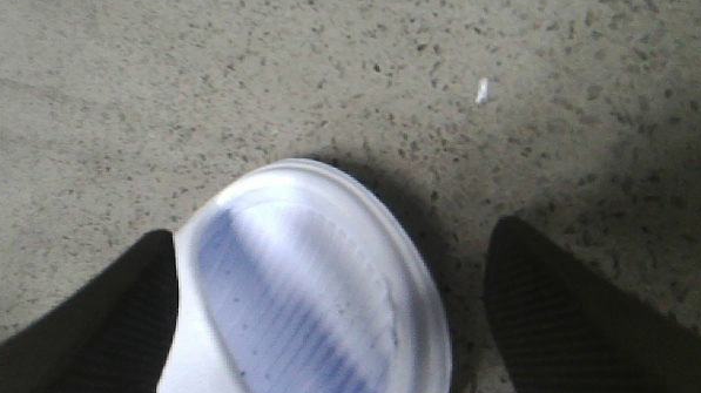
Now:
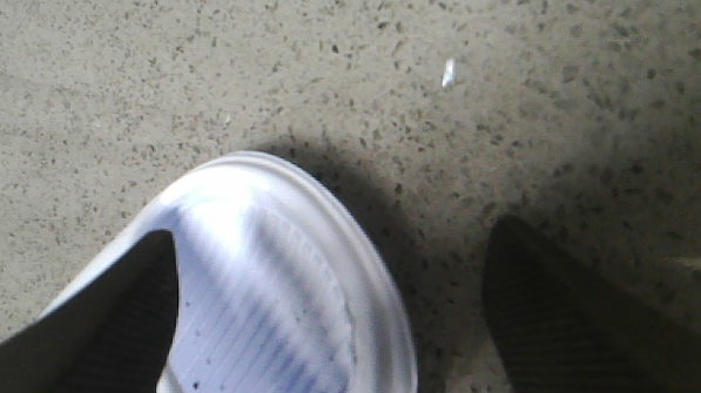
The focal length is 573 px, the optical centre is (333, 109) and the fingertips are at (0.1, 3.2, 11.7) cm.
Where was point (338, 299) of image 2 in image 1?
[380, 291]
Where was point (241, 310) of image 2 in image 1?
[287, 304]
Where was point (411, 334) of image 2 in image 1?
[447, 325]
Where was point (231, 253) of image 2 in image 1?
[279, 252]
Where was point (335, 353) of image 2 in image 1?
[376, 340]
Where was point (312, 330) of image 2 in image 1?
[355, 321]
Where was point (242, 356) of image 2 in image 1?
[287, 346]
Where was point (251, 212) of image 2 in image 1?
[299, 213]
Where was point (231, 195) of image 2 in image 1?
[280, 197]
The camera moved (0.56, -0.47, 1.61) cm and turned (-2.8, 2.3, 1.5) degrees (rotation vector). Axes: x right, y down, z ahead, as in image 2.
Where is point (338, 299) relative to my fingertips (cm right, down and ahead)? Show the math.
Same point in image 1: (380, 291)
Lens distortion: small
With the camera's turn undone = (380, 291) rotated by (2.8, -2.3, -1.5) degrees = (361, 259)
Shift in y = 259 - 299 = -40 px
Pixels from centre = 259 - 109 = 150 px
Depth = (focal length × move down - pixels from centre × move ahead) / shift = (573 × (-0.47) - 150 × 1.61) / (-40) = (-269.31 - 241.5) / (-40) = -510.81 / (-40) = 12.8 cm
Right of the camera = (x - centre x) × depth / focal length = (338 - 333) × 12.8 / 573 = 0.1 cm
Down from the camera = (y - centre y) × depth / focal length = (299 - 109) × 12.8 / 573 = 4.2 cm
From the fingertips = (right, down, depth) - fingertips = (0.1, 4.2, 12.8) - (0.1, 3.2, 11.7) = (0.0, 1.0, 1.1) cm
If I closed now, would that point be between the fingertips? maybe
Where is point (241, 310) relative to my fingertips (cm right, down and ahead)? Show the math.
Same point in image 1: (287, 304)
Lens distortion: small
With the camera's turn undone = (287, 304) rotated by (2.8, -2.3, -1.5) degrees = (269, 275)
Shift in y = 275 - 310 = -35 px
Pixels from centre = 275 - 109 = 166 px
Depth = (focal length × move down - pixels from centre × move ahead) / shift = (573 × (-0.47) - 166 × 1.61) / (-35) = (-269.31 - 267.26) / (-35) = -536.57 / (-35) = 15.3 cm
Right of the camera = (x - centre x) × depth / focal length = (241 - 333) × 15.3 / 573 = -2.5 cm
Down from the camera = (y - centre y) × depth / focal length = (310 - 109) × 15.3 / 573 = 5.4 cm
From the fingertips = (right, down, depth) - fingertips = (-2.5, 5.4, 15.3) - (0.1, 3.2, 11.7) = (-2.6, 2.2, 3.6) cm
If I closed now, would that point be between the fingertips? no
